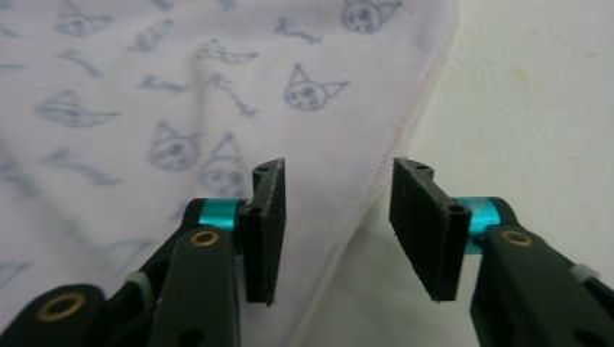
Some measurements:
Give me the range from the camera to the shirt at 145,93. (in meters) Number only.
0.157

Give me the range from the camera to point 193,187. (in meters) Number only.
0.127

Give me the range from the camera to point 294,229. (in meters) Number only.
0.116

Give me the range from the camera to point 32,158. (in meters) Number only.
0.143

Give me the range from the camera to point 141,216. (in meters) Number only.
0.123

